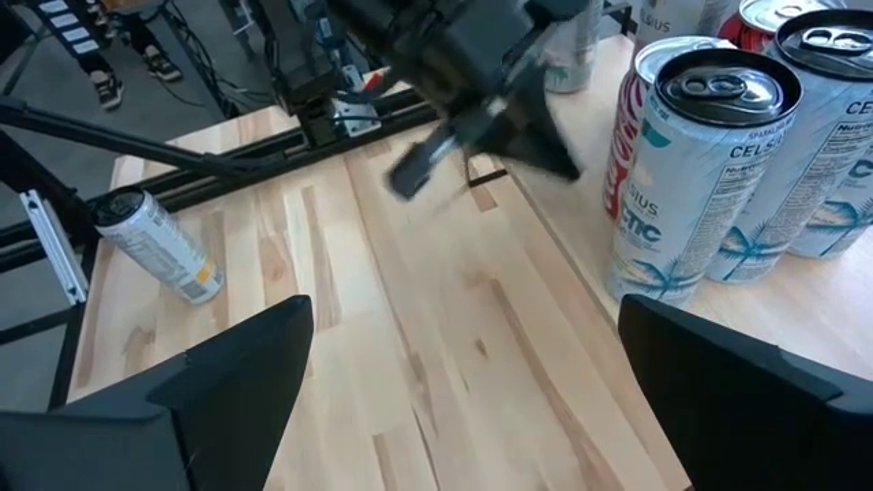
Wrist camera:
<question>Would sliding the pale can located at column 726, row 90 rightward in the image start closing the horizontal gap to the slim white can located at column 134, row 222?</question>
<answer>no</answer>
<question>With 12 o'clock as straight ahead, which is closer to the direction of the pale can located at column 726, row 90 for a viewer in front of the camera looking back at it: 9 o'clock or 3 o'clock?</question>
<answer>9 o'clock</answer>
<question>A rangefinder aimed at the slim white can located at column 134, row 222 accidentally measured the red Coca-Cola can located at column 753, row 25 instead. Is the resulting reading for the slim white can located at column 134, row 222 too high or too low?</question>
<answer>too low</answer>
<question>Sweeping a vertical line from the image's left edge toward its right, would it reach the red Coca-Cola can located at column 753, row 25 before the slim white can located at column 134, row 222?</question>
<answer>no</answer>
<question>If the slim white can located at column 134, row 222 were picked up and set down right beside the red Coca-Cola can located at column 753, row 25, would it have moved mostly toward the camera or away from the camera?</question>
<answer>toward the camera</answer>
